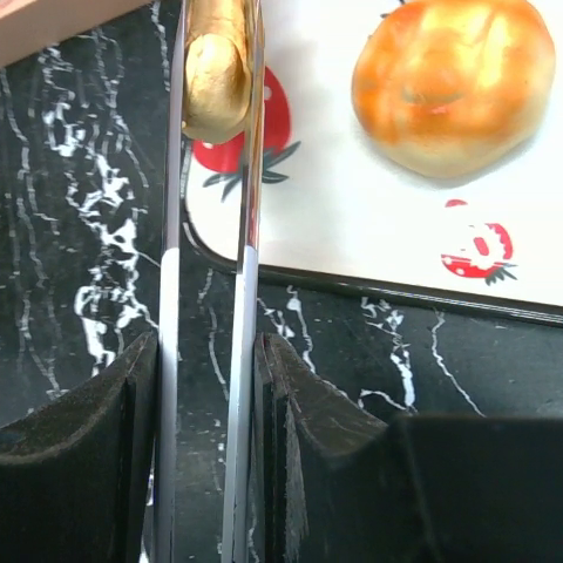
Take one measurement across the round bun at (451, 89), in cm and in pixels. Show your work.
Physical size ≈ 7.8 cm
Endpoints: (352, 89), (550, 89)
Size in pixels = 550 − 352 = 198 px
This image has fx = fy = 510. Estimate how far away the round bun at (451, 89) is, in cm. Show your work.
Depth = focal length × physical size ÷ size in pixels = 510 × 7.8 ÷ 198 = 20.1 cm
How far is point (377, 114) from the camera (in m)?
0.22
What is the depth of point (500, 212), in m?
0.23
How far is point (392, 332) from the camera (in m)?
0.25
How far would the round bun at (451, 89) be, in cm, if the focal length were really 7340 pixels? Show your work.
Depth = focal length × physical size ÷ size in pixels = 7340 × 7.8 ÷ 198 = 289.2 cm
